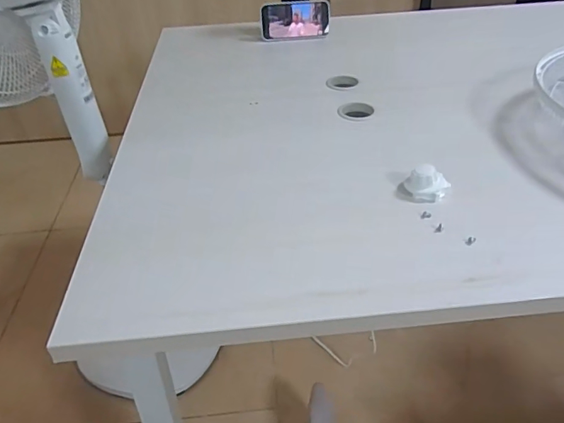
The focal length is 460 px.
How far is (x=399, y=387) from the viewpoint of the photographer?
119.9 cm

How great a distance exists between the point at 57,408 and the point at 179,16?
1441mm

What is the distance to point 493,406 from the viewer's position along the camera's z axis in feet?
3.854

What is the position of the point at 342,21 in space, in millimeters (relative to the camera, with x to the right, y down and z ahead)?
(150, -473, 1151)

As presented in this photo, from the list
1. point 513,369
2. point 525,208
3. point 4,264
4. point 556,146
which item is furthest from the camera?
point 4,264

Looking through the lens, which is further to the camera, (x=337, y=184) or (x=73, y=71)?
(x=73, y=71)

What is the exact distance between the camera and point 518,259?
51.4 cm

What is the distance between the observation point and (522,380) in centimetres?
117.2

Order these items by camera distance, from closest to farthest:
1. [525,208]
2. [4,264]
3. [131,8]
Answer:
[525,208] → [4,264] → [131,8]

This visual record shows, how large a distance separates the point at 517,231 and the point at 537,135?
0.758ft

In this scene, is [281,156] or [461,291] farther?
[281,156]

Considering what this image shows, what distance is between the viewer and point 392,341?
122.6 centimetres

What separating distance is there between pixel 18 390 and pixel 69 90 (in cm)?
87.0

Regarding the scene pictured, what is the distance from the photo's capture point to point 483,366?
1203 millimetres

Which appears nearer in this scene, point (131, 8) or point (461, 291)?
point (461, 291)

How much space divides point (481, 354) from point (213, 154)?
0.922 meters

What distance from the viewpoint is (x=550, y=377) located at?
3.800ft

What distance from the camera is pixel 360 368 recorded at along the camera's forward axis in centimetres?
120.9

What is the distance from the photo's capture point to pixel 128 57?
1.915 m

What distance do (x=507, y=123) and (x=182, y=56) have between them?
26.13 inches

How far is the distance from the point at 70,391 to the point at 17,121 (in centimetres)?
133.1

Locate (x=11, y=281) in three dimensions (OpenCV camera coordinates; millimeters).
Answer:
(-895, 230, 1544)

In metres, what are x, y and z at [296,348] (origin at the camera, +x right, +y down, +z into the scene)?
(0.038, 0.365, 1.241)
